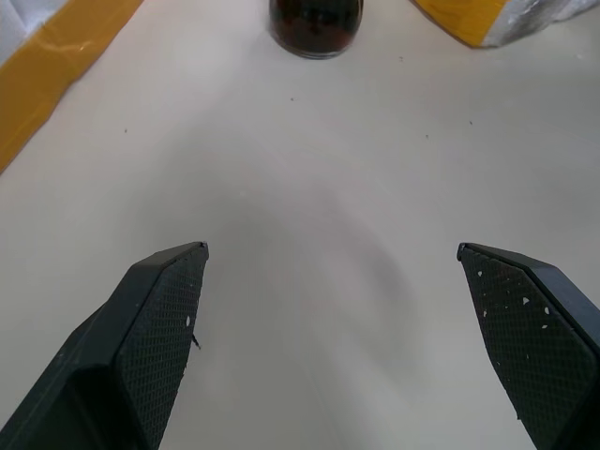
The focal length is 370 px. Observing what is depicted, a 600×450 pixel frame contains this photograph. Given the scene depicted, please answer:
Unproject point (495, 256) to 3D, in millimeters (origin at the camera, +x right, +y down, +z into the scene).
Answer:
(46, 7, 87)

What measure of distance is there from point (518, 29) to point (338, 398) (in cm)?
25.4

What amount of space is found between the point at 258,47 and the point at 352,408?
198mm

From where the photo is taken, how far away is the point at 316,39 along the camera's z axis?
204mm

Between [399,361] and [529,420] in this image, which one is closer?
[529,420]

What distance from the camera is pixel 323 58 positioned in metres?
0.220

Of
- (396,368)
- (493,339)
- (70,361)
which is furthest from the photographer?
(396,368)

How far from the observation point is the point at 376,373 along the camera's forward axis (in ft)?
0.480

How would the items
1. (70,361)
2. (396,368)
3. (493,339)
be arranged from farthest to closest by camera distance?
1. (396,368)
2. (493,339)
3. (70,361)

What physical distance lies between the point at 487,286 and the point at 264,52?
0.186 meters

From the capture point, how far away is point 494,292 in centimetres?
8.6

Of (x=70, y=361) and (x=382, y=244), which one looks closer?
(x=70, y=361)

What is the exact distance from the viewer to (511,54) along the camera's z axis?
0.793 ft

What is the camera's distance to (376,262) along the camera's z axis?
0.166 metres

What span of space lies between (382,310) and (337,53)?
15.2cm

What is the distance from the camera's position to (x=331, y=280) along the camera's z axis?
0.162 meters

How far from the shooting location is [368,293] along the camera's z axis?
16.0cm

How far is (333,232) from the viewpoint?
0.563 ft

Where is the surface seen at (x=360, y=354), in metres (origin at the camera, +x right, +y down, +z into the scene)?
(0.025, 0.052, 0.149)

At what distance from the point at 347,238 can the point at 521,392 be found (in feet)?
0.339

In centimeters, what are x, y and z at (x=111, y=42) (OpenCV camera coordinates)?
(-11.2, -11.0, 21.8)

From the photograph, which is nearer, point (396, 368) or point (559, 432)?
point (559, 432)
